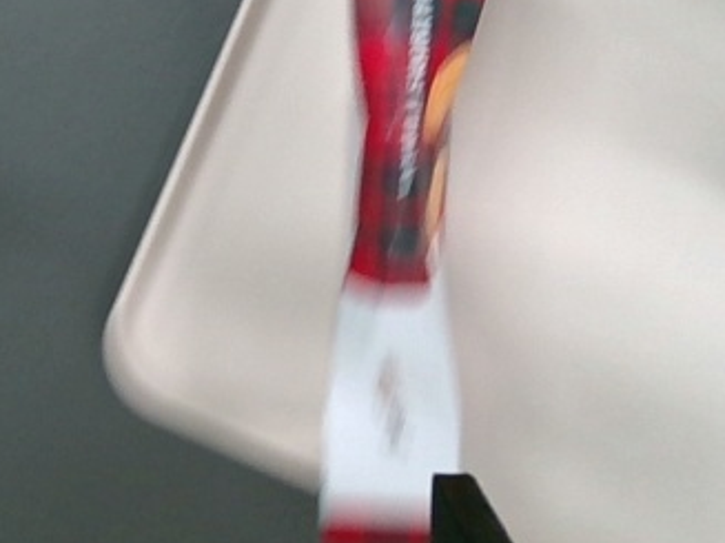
To line the hand up with the box at (675, 262), how far left or right, and how far up or down in cm? Number only. Use signs: + is left and down. -> (-18.7, -0.1)
Ignoring left-right and up-down, how far ahead of the fingers along the gripper's pointing direction is the box at (675, 262) in cm? Number only. -> 17.7
